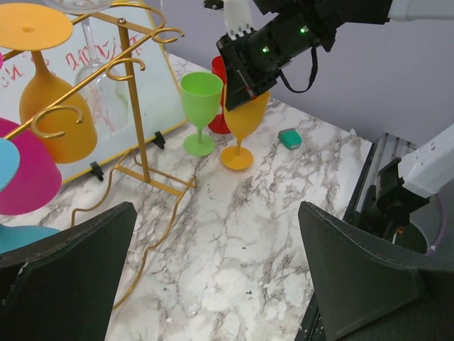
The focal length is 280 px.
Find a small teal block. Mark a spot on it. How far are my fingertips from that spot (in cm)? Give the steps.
Where the fingertips would meet: pixel (216, 209), depth ≈ 14.9 cm
Small teal block: pixel (291, 138), depth ≈ 68.5 cm
Ahead = object depth - fingertip depth = 68.5 - 14.9 = 53.6 cm
Right of the fingertips ≈ 15.9 cm
Down from the fingertips ≈ -10.5 cm
Distance = √(ahead² + right² + down²) = √(53.6² + 15.9² + (-10.5)²) = 56.9 cm
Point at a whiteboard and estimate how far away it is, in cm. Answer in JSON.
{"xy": [161, 110], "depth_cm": 63.3}
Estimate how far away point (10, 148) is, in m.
0.17
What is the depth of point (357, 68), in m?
0.69
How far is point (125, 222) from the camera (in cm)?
13.6
